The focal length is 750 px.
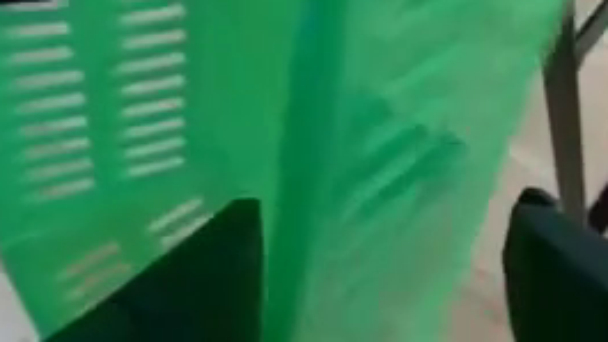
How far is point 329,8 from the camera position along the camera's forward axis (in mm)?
78

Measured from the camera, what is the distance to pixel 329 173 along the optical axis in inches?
3.54

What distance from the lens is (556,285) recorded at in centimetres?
8.8

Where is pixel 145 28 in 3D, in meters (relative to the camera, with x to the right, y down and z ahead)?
(-0.036, -0.033, 0.168)

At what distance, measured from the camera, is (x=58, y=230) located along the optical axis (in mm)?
188

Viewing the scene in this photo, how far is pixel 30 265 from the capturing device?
0.19m

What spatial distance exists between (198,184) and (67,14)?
0.05 meters

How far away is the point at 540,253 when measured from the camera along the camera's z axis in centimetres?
9.1

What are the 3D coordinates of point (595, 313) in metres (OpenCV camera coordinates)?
(0.031, 0.015, 0.079)

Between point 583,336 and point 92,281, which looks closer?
point 583,336

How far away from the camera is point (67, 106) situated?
171 millimetres

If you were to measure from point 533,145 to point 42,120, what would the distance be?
0.23 m

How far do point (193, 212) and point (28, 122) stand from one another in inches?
1.82

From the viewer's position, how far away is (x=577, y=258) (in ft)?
0.28

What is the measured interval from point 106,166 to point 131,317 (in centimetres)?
11.9

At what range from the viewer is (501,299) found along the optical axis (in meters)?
0.31

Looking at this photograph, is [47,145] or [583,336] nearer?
[583,336]

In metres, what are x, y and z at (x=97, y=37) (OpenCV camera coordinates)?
(-0.046, -0.030, 0.165)

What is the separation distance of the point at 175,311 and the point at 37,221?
0.13 metres

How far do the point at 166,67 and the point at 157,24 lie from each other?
0.038 ft
